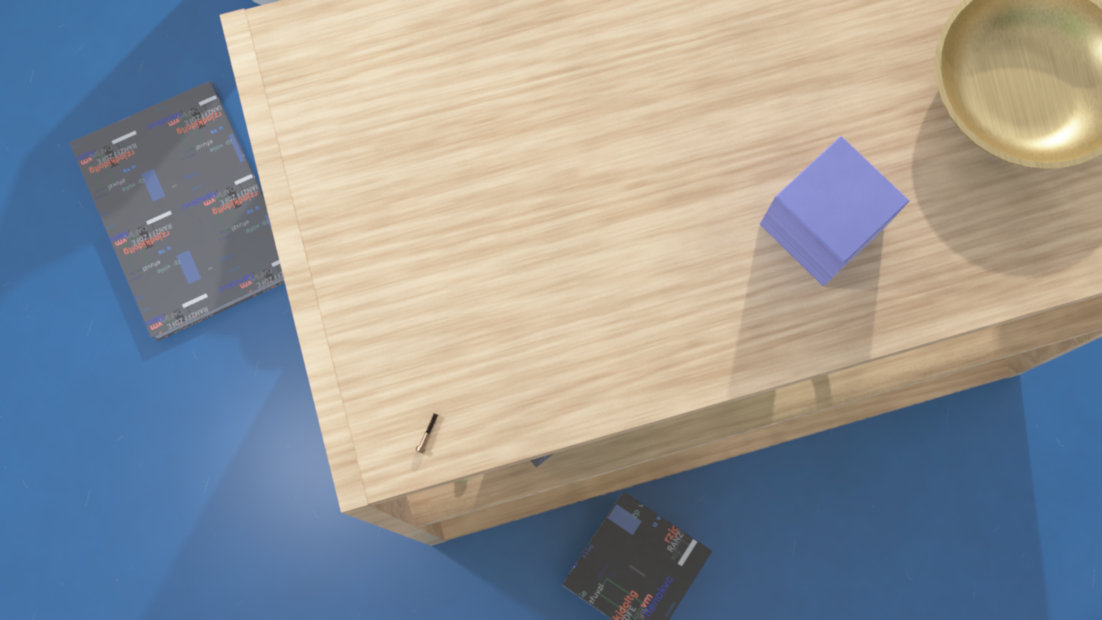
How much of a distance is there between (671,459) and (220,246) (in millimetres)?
430

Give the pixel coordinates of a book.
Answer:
(181, 210)

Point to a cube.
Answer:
[832, 210]

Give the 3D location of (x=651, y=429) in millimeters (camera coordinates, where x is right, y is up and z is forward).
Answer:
(67, -79, 791)

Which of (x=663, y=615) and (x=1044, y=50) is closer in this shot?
(x=1044, y=50)

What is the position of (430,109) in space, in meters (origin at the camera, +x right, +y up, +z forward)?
(-0.062, 0.104, 0.619)

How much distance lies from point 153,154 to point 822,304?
68.4 cm

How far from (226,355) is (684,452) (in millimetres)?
402

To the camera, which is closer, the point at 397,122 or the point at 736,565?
the point at 397,122

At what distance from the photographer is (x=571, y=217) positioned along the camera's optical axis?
23.82 inches

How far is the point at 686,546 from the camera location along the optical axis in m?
0.903

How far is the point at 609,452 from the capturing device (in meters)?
0.788

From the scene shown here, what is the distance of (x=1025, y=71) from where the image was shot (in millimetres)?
619

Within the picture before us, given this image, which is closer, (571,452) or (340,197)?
(340,197)

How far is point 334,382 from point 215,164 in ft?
1.744

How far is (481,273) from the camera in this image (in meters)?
0.598

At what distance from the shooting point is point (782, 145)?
0.614 metres

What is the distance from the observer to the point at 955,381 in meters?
1.012

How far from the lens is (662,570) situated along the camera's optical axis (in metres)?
0.899
